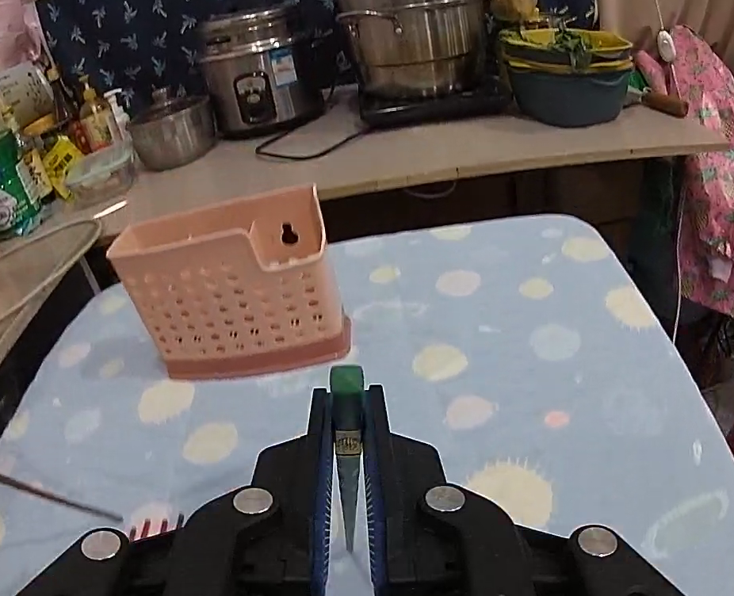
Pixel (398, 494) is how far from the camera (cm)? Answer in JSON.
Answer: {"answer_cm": 7.5}
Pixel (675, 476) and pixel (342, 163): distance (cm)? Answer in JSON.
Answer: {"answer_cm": 63.2}
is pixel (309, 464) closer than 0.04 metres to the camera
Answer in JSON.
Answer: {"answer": false}
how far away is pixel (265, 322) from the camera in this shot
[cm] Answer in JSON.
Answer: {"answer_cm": 41.5}
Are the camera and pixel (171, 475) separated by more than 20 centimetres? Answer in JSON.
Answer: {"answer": true}
